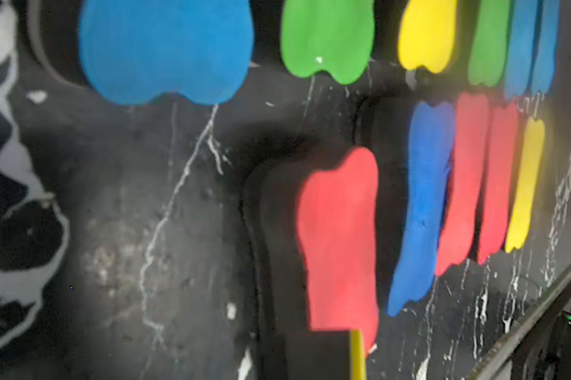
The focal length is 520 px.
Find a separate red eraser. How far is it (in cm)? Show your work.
Pixel: (454, 247)
Endpoints: (453, 265), (474, 93)
Apparent size = √((474 - 453)² + (265 - 93)²) = 173 px
Physical size ≈ 6.9 cm
Depth = focal length × physical size / apparent size = 520 × 6.9 / 173 = 20.7 cm
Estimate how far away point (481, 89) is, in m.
0.223
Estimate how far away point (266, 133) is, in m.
0.147
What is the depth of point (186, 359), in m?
0.134
